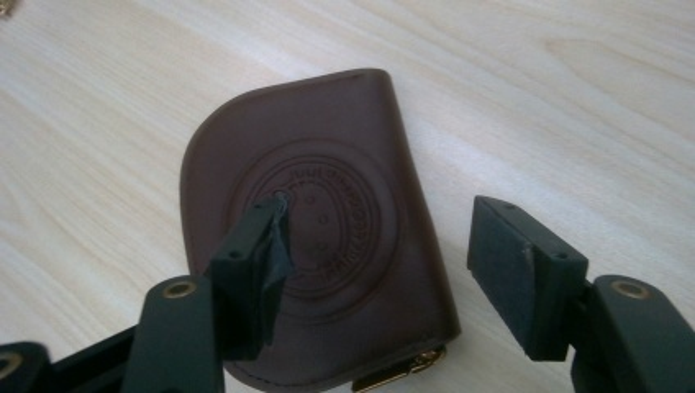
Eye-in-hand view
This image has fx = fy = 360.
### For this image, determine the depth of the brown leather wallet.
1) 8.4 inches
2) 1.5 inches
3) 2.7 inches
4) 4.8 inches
4

